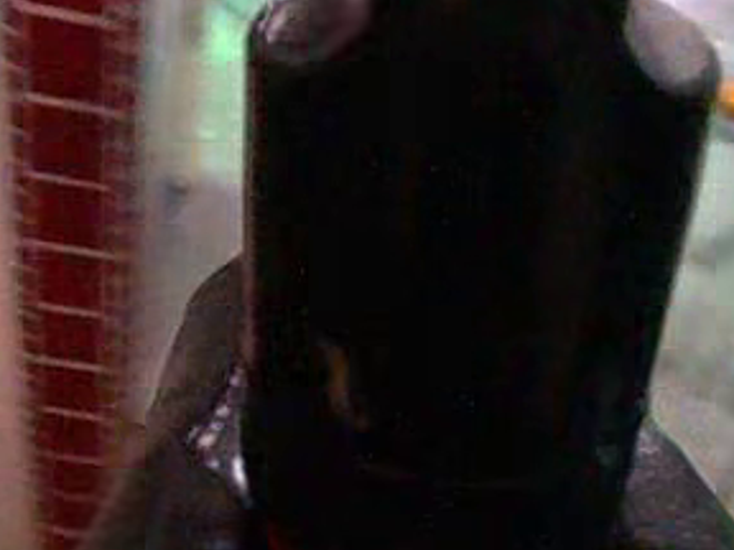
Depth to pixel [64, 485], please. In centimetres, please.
Roughly 74.3 centimetres from the viewpoint.
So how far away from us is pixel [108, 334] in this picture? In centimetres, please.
Depth: 62.3 centimetres.
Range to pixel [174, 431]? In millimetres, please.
It's about 70 millimetres away.
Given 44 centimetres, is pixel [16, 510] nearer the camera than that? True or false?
False
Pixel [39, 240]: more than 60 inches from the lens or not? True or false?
False
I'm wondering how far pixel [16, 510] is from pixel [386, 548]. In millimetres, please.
It's about 790 millimetres.
